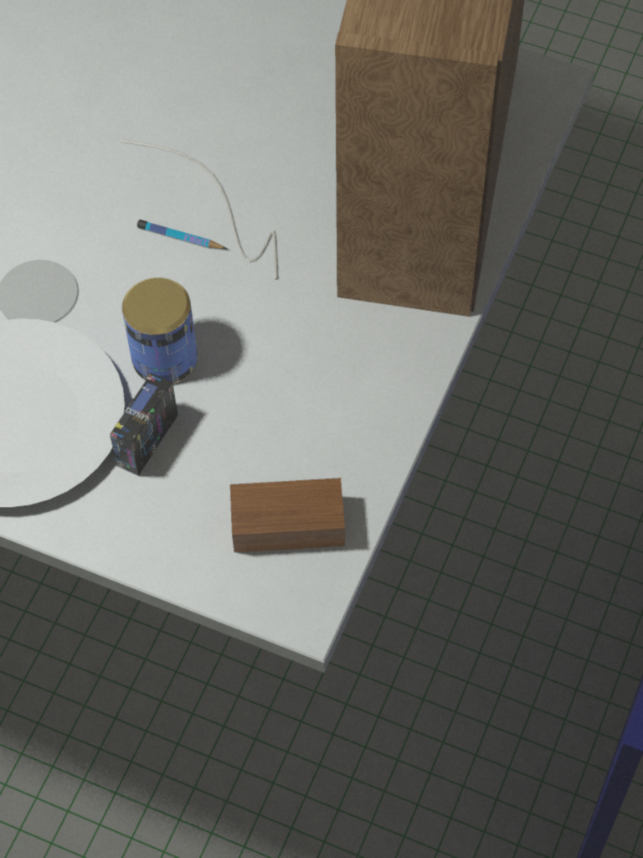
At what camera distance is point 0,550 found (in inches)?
111.63

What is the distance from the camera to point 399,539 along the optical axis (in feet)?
9.310

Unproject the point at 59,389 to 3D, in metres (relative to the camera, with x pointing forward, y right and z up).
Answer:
(1.975, -0.291, 0.044)

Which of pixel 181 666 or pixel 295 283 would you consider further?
pixel 181 666

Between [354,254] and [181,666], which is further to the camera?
[181,666]

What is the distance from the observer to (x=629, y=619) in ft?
9.063

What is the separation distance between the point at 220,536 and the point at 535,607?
1.007 m

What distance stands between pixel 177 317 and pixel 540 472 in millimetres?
1140

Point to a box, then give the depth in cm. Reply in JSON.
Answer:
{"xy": [144, 424], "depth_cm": 187.4}

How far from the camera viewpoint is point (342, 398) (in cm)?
196.9

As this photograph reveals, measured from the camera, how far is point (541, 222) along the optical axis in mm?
3152

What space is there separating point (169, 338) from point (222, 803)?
0.969 m

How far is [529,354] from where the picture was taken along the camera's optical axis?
3.011m

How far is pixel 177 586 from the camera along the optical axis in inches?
73.05

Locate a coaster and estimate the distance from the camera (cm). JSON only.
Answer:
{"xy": [38, 292], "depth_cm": 204.2}

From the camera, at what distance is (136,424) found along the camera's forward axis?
1874 millimetres

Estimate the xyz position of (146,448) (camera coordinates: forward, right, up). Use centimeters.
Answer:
(190.8, -18.8, -2.1)

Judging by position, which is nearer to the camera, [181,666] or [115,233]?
[115,233]

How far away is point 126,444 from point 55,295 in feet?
0.851
